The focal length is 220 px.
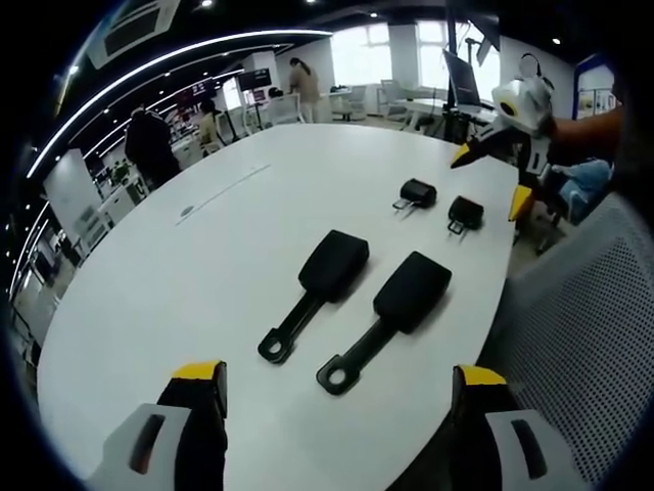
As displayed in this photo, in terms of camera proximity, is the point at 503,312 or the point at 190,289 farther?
the point at 190,289

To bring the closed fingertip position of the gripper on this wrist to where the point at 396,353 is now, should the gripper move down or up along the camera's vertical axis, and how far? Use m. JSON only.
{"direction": "down", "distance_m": 0.027}

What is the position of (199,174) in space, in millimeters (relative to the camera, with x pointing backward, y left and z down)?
(-580, 455, -285)

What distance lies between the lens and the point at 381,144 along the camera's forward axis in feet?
1.695

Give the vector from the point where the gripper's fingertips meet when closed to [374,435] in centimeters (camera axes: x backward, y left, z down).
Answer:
(-1.6, -2.8, 8.5)

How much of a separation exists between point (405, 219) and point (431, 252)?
6.9 centimetres

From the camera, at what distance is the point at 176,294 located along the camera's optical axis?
0.253 metres

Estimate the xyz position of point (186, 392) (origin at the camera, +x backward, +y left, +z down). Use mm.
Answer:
(-61, 62, 55)

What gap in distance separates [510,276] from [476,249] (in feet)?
0.201

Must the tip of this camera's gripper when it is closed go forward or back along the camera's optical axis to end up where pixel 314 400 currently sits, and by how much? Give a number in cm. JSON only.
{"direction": "forward", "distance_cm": 4.2}

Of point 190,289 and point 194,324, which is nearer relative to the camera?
point 194,324

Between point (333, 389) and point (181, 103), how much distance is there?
3.426 m

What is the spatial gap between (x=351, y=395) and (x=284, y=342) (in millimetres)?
80

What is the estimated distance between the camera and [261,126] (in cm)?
238.6

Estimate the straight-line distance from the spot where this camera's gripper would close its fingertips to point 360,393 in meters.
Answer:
0.073

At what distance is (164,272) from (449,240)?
452 mm

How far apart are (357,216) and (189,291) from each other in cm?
26.8

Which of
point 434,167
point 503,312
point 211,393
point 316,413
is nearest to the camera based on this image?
point 211,393

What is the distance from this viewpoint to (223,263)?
0.923ft

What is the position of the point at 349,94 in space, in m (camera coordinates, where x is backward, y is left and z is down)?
(-3.192, -0.273, -3.095)

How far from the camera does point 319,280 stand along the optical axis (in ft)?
0.711

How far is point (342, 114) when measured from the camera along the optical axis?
3.299m

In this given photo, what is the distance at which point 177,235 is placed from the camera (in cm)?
35.3

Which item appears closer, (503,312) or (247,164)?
(503,312)

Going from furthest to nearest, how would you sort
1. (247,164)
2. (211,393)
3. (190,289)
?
(247,164) > (190,289) > (211,393)

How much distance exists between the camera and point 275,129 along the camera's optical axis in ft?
2.662

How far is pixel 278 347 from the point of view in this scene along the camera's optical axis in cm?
19.2
